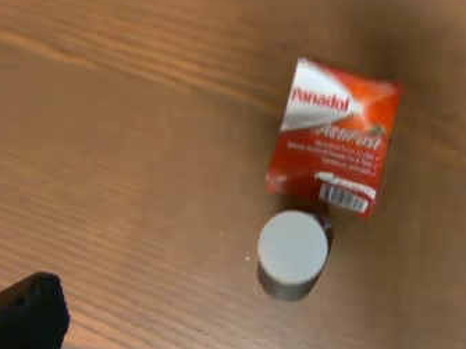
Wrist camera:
Query: need to line the fingers up with the smooth white plastic cap at (x=294, y=246), which way, left or right? Answer in a sentence.
Result: To reach the smooth white plastic cap at (x=294, y=246), the hand has to go right.
Query: How far forward until the jaws are level with the smooth white plastic cap at (x=294, y=246)? Answer in a sentence.
Result: In the pointing direction, the distance still to close between the jaws and the smooth white plastic cap at (x=294, y=246) is 8.0 centimetres.
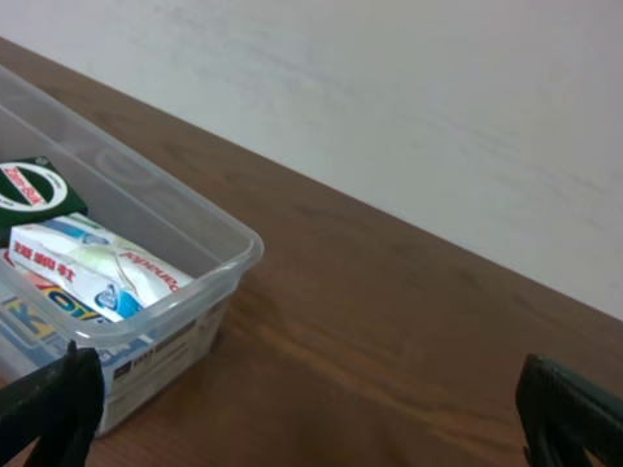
Query: need to line the fingers up with the dark green Zam-Buk box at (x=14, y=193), which way, left or right? Answer in a sentence.
Result: To reach the dark green Zam-Buk box, the hand has to go left.
Query: How far forward until the jaws are level with the dark green Zam-Buk box? Answer in a sentence.
Result: In the pointing direction, the distance still to close between the jaws and the dark green Zam-Buk box is 20.4 centimetres.
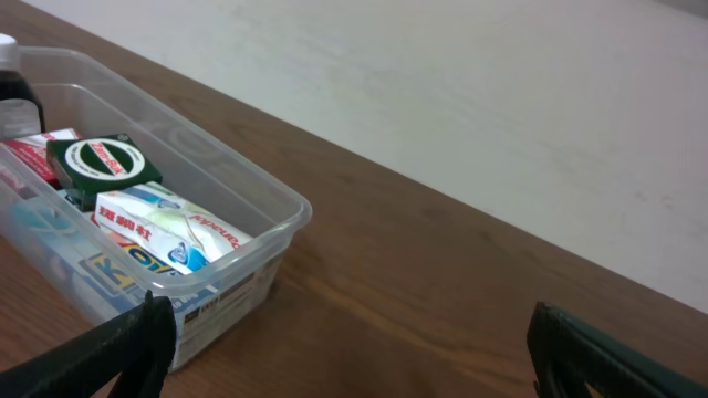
Query: need to line the fingers up with the dark green Zam-Buk ointment box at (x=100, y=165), which way, left or right? Answer in a sentence.
Result: To reach the dark green Zam-Buk ointment box, the hand has to go left.
Query: How far forward until the jaws are level with the dark green Zam-Buk ointment box? Answer in a sentence.
Result: In the pointing direction, the distance still to close between the jaws and the dark green Zam-Buk ointment box is 20.5 centimetres.
